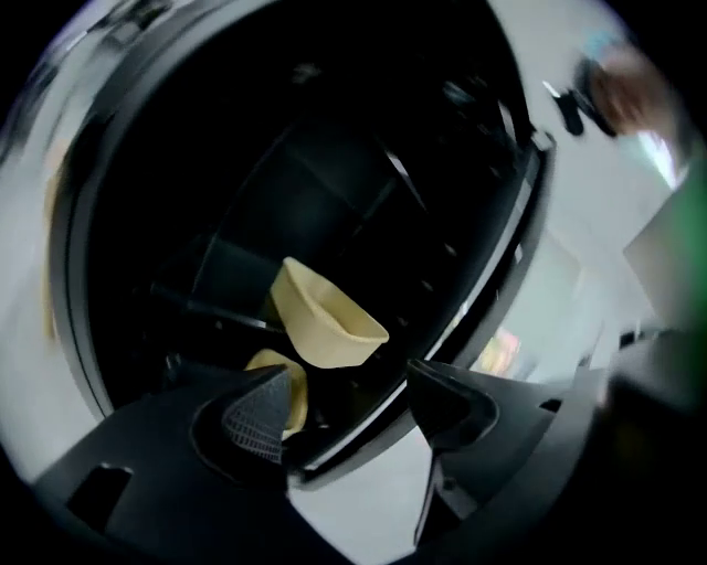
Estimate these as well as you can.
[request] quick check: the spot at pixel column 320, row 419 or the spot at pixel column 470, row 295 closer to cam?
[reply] spot at pixel column 470, row 295
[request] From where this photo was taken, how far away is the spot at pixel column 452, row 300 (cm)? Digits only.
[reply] 21.1
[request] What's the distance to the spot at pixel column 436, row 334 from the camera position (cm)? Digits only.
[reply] 21.1
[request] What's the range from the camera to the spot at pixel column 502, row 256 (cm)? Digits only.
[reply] 18.6
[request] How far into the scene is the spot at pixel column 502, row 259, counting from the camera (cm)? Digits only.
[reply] 18.5
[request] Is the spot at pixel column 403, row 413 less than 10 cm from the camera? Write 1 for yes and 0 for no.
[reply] 0
